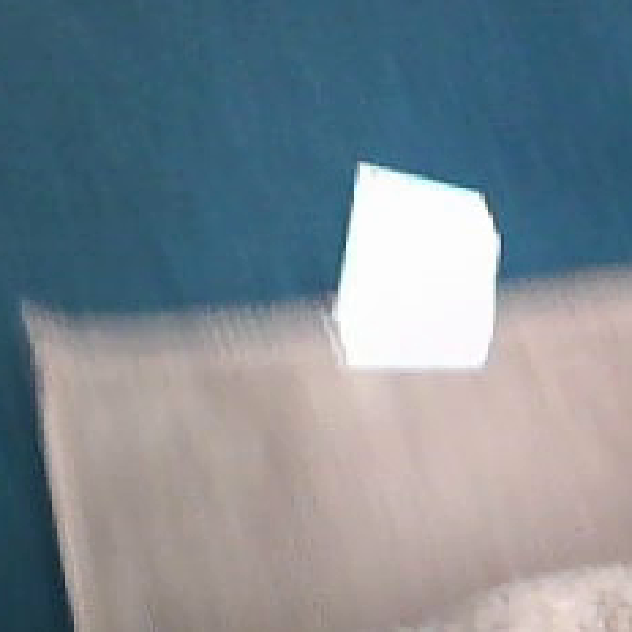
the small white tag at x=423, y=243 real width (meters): 0.03
